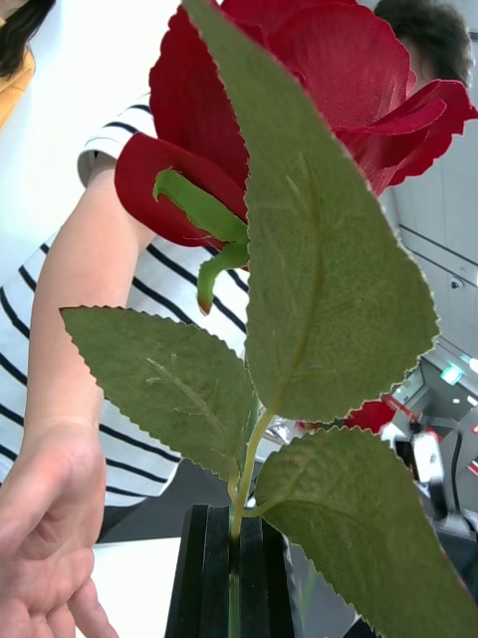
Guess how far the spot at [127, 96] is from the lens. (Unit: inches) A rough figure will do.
63

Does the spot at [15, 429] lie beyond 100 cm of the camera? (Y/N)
N.

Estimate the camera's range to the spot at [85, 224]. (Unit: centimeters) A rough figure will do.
42

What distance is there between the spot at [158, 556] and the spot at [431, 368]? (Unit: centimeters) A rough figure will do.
519

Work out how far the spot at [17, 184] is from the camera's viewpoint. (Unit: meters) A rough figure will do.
1.50

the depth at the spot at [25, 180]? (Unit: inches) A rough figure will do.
59

